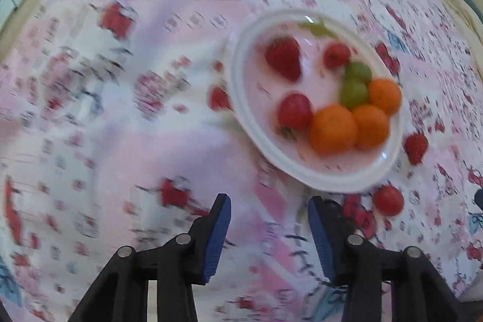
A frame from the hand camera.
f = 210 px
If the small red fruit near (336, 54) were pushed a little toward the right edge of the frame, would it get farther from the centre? Yes
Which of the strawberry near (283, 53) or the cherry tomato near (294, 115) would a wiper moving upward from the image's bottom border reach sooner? The cherry tomato
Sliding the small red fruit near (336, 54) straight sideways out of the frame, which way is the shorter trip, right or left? Right
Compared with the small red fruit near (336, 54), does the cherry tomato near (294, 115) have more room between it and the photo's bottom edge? No
